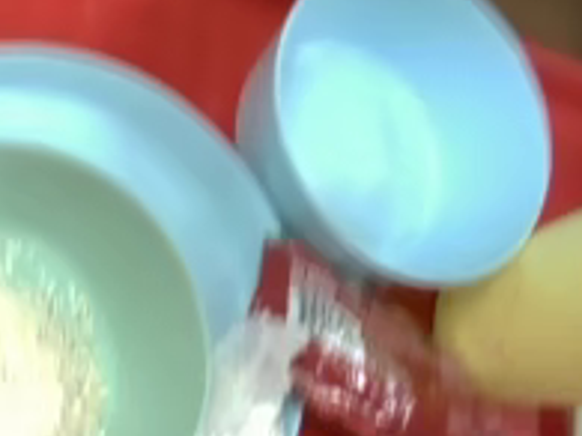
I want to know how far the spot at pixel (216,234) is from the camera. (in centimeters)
35.2cm.

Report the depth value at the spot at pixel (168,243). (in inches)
12.7in.

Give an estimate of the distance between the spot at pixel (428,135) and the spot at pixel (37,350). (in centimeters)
19.5cm.

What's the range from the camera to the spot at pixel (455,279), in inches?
14.2in.

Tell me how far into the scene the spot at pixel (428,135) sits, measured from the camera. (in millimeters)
426mm.

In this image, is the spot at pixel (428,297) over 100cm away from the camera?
No.

